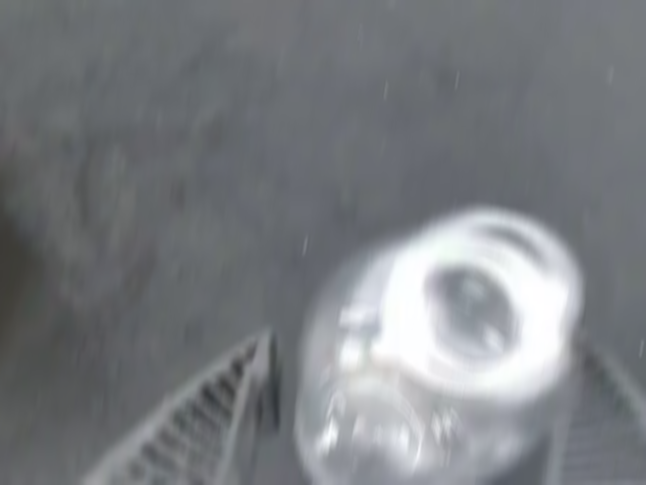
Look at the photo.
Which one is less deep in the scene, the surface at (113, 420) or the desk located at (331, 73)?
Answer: the surface at (113, 420)
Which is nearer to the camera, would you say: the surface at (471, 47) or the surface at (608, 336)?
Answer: the surface at (608, 336)
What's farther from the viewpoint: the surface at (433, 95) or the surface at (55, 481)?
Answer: the surface at (433, 95)
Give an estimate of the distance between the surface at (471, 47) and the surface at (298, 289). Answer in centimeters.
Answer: approximately 10.3 centimeters
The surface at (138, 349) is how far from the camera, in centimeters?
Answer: approximately 17.9 centimeters
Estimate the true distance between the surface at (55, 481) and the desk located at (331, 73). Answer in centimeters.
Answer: approximately 14.2 centimeters
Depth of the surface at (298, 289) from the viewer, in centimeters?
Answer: approximately 18.9 centimeters
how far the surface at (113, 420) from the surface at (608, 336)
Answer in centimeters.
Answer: approximately 14.1 centimeters
